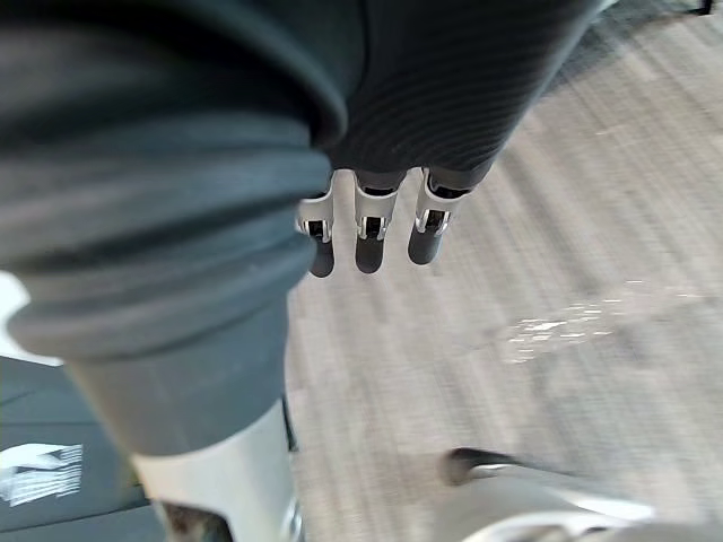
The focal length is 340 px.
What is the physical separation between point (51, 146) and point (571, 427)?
0.599 meters

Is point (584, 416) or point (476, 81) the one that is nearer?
point (476, 81)

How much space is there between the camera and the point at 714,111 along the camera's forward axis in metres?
0.540

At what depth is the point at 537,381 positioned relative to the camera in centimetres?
51.3

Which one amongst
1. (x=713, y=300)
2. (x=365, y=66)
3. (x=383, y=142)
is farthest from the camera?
(x=713, y=300)

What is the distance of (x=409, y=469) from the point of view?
53.4 centimetres

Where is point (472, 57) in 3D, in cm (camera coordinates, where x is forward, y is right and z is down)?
(5.2, 1.9, -3.5)

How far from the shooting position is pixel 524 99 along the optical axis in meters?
0.066

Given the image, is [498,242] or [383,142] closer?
[383,142]

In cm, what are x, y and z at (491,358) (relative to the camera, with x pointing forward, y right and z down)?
(54.4, 22.3, 11.8)

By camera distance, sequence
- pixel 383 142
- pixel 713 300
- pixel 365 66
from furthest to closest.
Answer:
pixel 713 300, pixel 383 142, pixel 365 66

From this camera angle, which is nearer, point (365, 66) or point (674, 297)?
point (365, 66)

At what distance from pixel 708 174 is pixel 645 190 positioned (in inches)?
3.49

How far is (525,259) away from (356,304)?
1.002 ft

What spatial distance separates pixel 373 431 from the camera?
0.571m

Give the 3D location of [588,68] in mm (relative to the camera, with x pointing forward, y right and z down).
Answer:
(642, 447, -410)

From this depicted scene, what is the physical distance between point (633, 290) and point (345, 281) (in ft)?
1.523

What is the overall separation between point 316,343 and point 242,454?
1.972 ft

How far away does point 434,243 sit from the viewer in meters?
0.164

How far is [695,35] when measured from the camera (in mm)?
589

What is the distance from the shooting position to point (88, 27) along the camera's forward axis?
0.120 feet

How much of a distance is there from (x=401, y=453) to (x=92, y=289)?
57.8cm

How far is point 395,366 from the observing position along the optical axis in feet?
1.941
